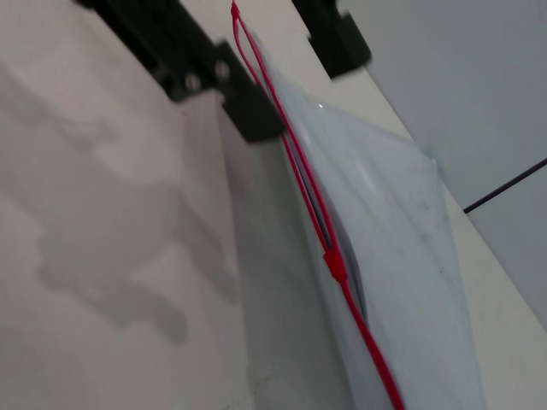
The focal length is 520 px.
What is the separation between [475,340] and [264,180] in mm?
183

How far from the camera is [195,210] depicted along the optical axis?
0.955 feet

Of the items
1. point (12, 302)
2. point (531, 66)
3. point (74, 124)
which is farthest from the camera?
point (531, 66)

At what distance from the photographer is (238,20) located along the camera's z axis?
0.393 m

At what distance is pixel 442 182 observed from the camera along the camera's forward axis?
44.0 cm

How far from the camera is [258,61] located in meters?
0.373

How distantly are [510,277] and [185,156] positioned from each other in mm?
283

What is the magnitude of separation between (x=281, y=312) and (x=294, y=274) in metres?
0.027

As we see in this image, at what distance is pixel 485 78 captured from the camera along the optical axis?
0.389 metres

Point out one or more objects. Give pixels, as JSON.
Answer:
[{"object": "small slider", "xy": [335, 266]}]

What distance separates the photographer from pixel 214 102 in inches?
13.40

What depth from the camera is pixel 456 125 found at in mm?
418

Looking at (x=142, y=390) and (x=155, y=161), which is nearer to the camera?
(x=142, y=390)

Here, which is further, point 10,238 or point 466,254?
point 466,254

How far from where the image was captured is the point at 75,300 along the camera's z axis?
9.23 inches

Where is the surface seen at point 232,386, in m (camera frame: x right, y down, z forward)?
(-0.023, 0.087, 0.252)

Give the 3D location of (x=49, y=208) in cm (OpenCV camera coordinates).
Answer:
(-10.9, 0.1, 24.9)
